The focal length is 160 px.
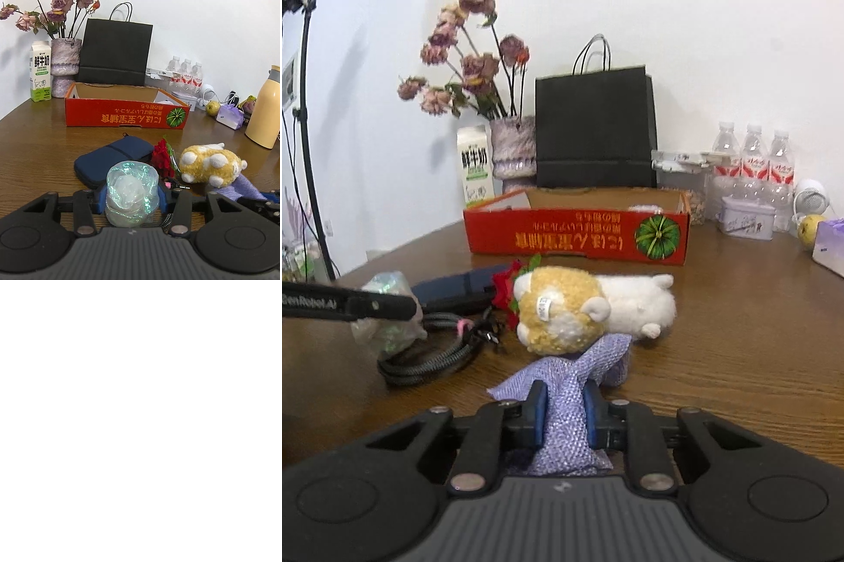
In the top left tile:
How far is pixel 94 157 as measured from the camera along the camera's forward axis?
0.235 m

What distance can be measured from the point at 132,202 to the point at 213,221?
7.1 cm

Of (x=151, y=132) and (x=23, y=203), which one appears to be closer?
(x=23, y=203)

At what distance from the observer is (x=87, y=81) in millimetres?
567

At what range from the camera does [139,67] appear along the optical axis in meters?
0.577

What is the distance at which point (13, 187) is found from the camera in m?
0.174

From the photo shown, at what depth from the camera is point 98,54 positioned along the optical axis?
52.9 cm

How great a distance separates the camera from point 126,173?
0.143 m

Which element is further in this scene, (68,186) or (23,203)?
(68,186)

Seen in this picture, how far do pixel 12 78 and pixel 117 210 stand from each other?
0.840m

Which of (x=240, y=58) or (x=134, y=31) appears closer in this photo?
(x=134, y=31)

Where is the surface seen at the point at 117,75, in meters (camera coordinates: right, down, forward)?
(-0.086, -0.247, 0.580)

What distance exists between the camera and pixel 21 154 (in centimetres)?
24.3

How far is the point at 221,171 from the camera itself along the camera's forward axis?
0.197 metres

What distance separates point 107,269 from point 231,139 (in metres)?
0.546

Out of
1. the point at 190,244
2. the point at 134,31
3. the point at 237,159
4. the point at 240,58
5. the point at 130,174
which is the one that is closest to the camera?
the point at 190,244

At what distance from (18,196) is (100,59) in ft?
1.759

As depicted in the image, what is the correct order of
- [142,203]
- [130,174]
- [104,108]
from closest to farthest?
[142,203] → [130,174] → [104,108]

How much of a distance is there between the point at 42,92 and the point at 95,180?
19.61 inches

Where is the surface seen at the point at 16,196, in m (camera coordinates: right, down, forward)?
(-0.171, 0.077, 0.163)

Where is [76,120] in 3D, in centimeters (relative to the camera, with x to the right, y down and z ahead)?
(-15.0, -4.6, 36.1)

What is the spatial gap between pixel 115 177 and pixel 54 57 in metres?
0.571

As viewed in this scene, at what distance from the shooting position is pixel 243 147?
1.452 feet
